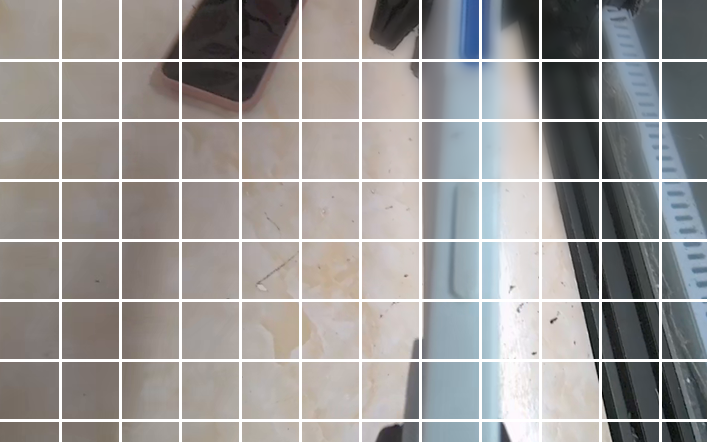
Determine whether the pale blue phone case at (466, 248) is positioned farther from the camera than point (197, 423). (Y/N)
N
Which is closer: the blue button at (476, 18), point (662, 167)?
the blue button at (476, 18)
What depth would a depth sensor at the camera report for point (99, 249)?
35 cm
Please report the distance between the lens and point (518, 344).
35 cm
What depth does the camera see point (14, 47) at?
39 cm
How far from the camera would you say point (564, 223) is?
39 cm
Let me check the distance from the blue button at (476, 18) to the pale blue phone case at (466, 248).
4 cm
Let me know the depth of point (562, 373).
34 cm
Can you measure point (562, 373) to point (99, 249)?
32 cm
